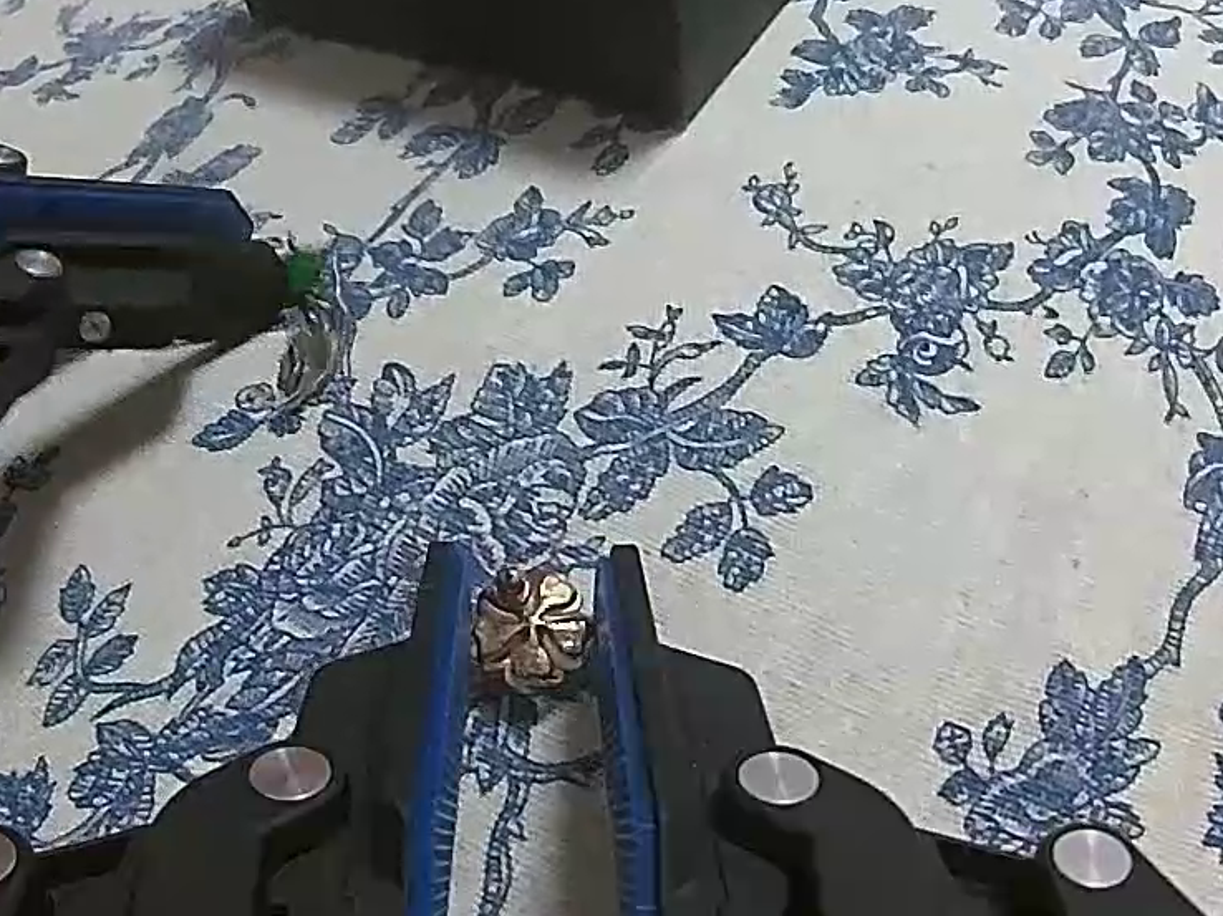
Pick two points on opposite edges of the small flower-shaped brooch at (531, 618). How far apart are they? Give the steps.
Physical span ≈ 1.6 cm
Endpoints: (531, 570), (531, 694)
Span in the image = 694 − 570 = 124 px
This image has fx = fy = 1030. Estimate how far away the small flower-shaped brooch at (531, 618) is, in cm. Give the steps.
Distance = focal length × physical span / span in the image = 1030 × 1.6 / 124 = 13.3 cm
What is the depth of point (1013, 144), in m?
0.191
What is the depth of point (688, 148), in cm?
20.0
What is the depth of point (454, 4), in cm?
21.4
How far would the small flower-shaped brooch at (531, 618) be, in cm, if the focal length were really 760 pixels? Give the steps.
Distance = focal length × physical span / span in the image = 760 × 1.6 / 124 = 9.8 cm
